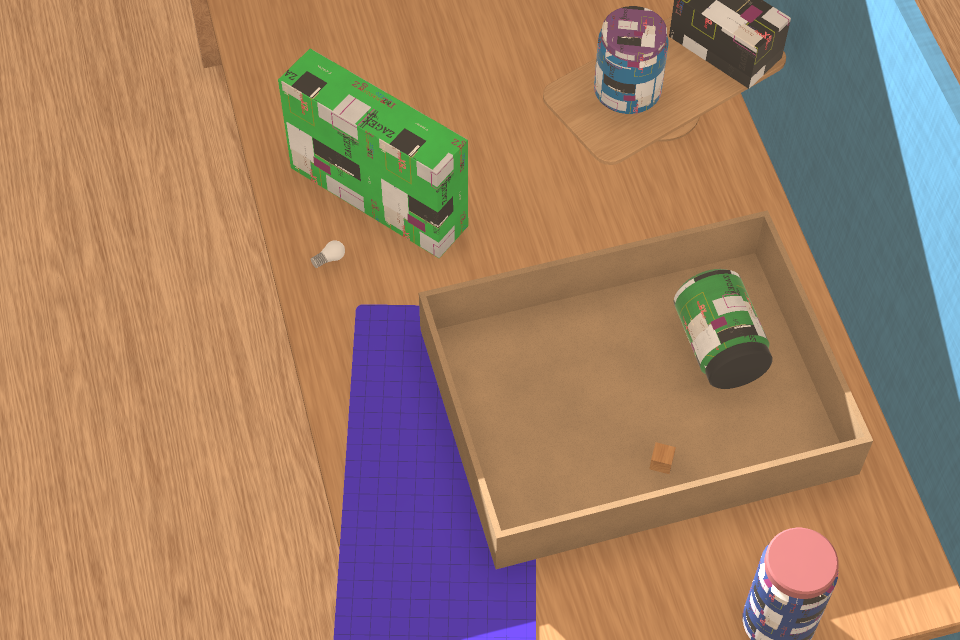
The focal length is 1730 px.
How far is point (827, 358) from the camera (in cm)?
182.1
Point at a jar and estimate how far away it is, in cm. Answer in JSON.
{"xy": [791, 586], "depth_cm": 159.9}
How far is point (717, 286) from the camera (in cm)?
185.6
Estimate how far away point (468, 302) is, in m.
1.890
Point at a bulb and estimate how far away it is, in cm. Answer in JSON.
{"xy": [329, 254], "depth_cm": 195.6}
